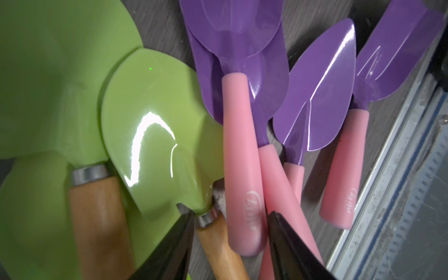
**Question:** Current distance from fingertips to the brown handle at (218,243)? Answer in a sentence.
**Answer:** I'd put it at 2.4 centimeters.

